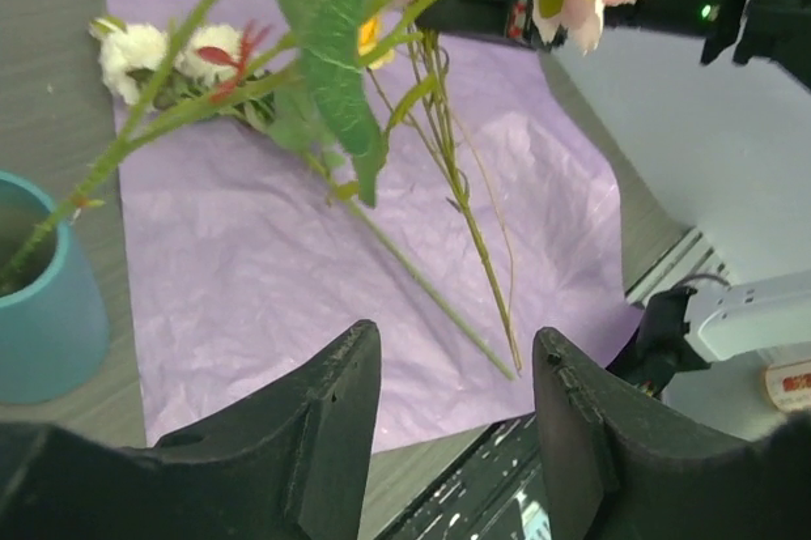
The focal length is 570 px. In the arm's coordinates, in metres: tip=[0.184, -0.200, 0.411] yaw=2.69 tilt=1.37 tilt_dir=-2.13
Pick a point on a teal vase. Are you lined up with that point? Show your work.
Teal vase: at (17, 343)
Spot straight below the gripper: (229, 474)
Error right in the picture ≈ -0.136 m
Error up in the picture ≈ 0.043 m
Picture right, in the arm's axes = (cos(yaw), sin(yaw)) = (cos(2.69), sin(2.69)) = (-0.900, 0.436)
Picture up, in the arm's axes = (-sin(yaw), cos(yaw)) = (-0.436, -0.900)
Move = error right × picture right + error up × picture up = -0.136 × (-0.900, 0.436) + 0.043 × (-0.436, -0.900) = (0.104, -0.098) m
Target = tip + move = (0.184, -0.200) + (0.104, -0.098) = (0.288, -0.298) m
Length of the move = √(0.104² + (-0.098)²) = 0.143 m
Lined up (within 0.02 m)? 0.143 ≥ 0.02, so no
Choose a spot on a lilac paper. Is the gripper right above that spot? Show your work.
Lilac paper: at (257, 267)
Spot straight below the gripper: (229, 474)
Error right in the picture ≈ -0.009 m (measured parallel to the ground, though from here the point appears right of the landing spot)
Error up in the picture ≈ 0.182 m
Picture right, in the arm's axes = (cos(yaw), sin(yaw)) = (cos(2.69), sin(2.69)) = (-0.900, 0.436)
Picture up, in the arm's axes = (-sin(yaw), cos(yaw)) = (-0.436, -0.900)
Move = error right × picture right + error up × picture up = -0.009 × (-0.900, 0.436) + 0.182 × (-0.436, -0.900) = (-0.071, -0.168) m
Target = tip + move = (0.184, -0.200) + (-0.071, -0.168) = (0.113, -0.368) m
Length of the move = √((-0.071)² + (-0.168)²) = 0.182 m
Lined up (within 0.02 m)? 0.182 ≥ 0.02, so no
